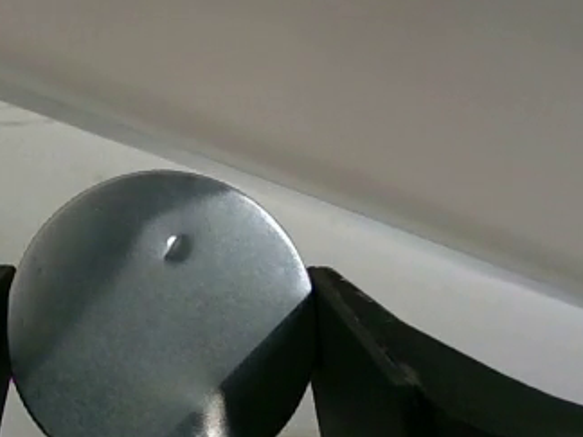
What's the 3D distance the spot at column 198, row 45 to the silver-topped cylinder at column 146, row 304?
Around 18.4 inches
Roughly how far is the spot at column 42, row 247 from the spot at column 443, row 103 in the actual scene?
Around 19.6 inches
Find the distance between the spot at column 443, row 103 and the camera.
Around 22.9 inches
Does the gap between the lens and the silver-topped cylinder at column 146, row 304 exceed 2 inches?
Yes
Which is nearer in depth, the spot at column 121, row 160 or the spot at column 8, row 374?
The spot at column 8, row 374
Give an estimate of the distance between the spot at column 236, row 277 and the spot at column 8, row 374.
Around 2.0 inches
